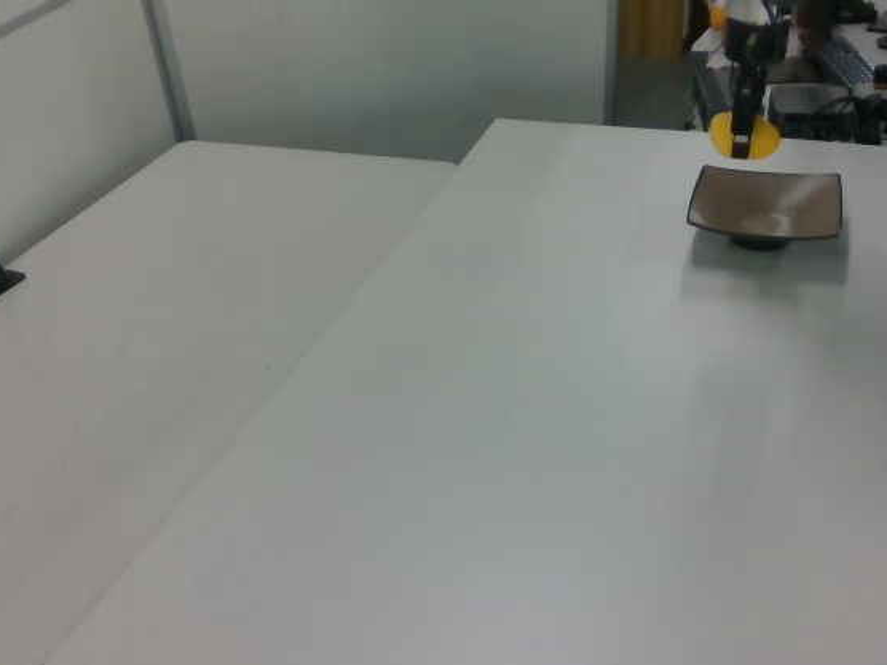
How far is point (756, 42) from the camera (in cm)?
119.3
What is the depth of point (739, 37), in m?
1.20
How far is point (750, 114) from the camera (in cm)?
122.1
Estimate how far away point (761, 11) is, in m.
1.16
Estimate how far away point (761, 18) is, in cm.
116.8
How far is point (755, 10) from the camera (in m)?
1.17
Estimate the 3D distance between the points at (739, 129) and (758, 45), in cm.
10.4
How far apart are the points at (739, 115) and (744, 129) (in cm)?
2.2
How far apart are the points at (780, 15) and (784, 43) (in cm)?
4.6
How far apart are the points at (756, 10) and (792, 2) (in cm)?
12.3
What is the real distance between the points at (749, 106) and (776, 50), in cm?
7.2
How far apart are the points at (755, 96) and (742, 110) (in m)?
0.02
